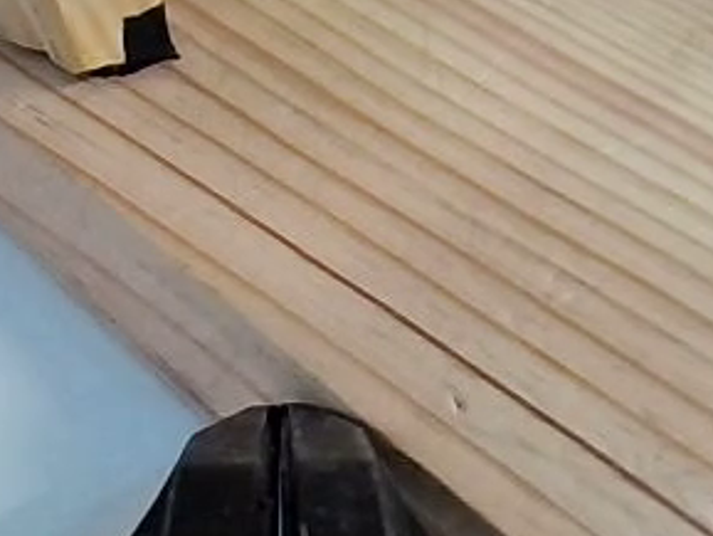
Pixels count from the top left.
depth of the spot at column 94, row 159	4.2 in
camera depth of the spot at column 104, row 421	4.4 in
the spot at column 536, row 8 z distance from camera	6.0 in
